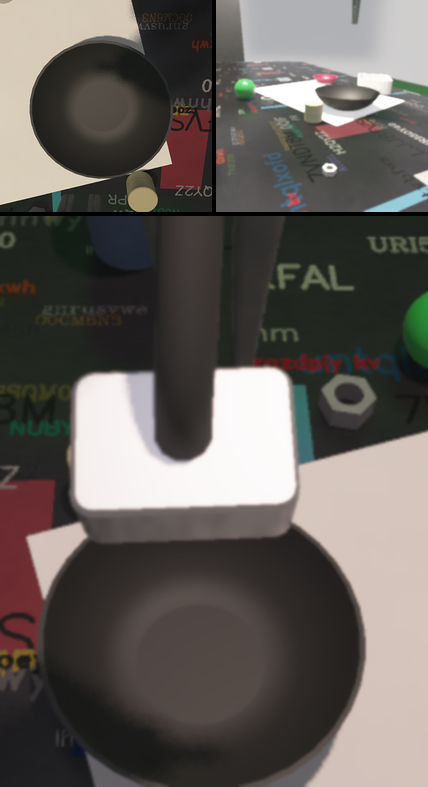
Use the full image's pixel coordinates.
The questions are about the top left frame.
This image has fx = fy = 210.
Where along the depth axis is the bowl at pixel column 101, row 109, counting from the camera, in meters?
0.298 meters.
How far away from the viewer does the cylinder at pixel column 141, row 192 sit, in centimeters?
28.5 centimeters.
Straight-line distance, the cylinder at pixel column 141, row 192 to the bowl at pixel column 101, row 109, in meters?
0.123 meters.
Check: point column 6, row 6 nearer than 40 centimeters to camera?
Yes.
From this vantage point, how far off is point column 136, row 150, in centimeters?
28.7 centimeters.
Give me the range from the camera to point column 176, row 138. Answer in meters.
0.310 meters.
